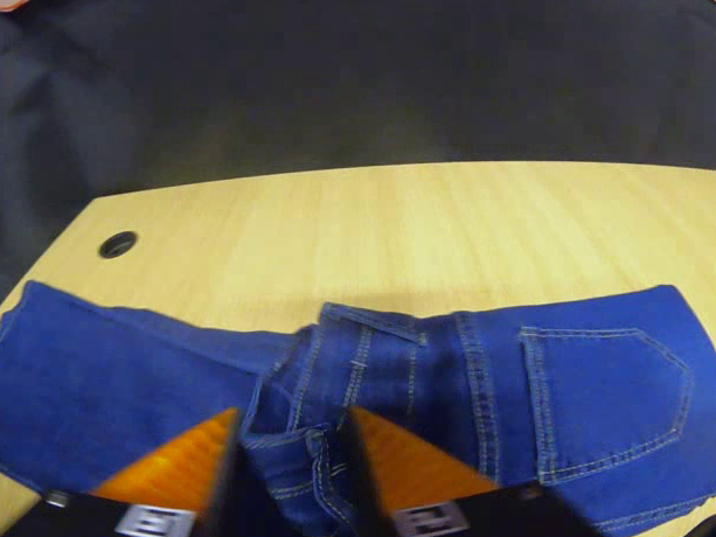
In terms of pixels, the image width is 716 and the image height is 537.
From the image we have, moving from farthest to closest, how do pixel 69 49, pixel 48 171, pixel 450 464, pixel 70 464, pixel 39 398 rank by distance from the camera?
pixel 48 171 → pixel 69 49 → pixel 39 398 → pixel 70 464 → pixel 450 464

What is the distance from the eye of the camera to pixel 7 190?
45.0 centimetres

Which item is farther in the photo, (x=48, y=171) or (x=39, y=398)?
(x=48, y=171)

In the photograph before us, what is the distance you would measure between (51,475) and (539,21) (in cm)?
64.7

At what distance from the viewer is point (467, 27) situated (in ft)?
1.015

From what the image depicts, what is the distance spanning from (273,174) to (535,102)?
36.4cm

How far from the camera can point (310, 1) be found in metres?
0.286

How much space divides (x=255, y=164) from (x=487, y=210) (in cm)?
30.4

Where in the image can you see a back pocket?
(605, 405)

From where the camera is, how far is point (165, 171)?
47.3 centimetres

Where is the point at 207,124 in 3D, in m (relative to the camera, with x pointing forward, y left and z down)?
(0.412, 0.183, -0.207)

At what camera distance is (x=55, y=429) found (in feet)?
0.626

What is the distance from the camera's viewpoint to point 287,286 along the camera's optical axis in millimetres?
336

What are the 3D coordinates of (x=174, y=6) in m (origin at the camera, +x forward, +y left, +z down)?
(0.270, 0.178, -0.321)

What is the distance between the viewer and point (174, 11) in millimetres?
275

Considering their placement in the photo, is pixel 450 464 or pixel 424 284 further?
pixel 424 284

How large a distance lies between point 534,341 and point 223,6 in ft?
1.437

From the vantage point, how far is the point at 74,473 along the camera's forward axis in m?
0.164
